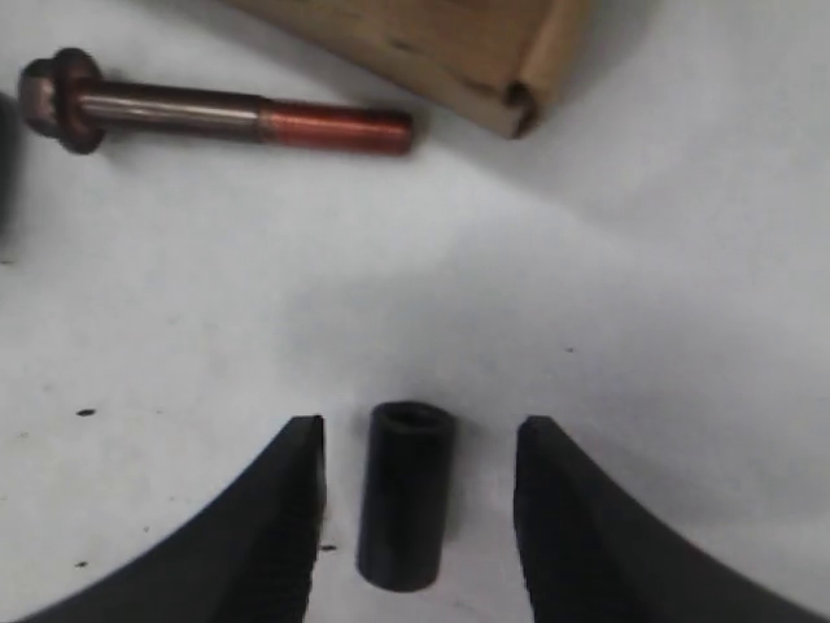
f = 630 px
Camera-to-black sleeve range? Approximately 12.8 cm.
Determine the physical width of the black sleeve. Around 1.8 cm, I'd say.
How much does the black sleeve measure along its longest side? I'd say 3.8 cm.
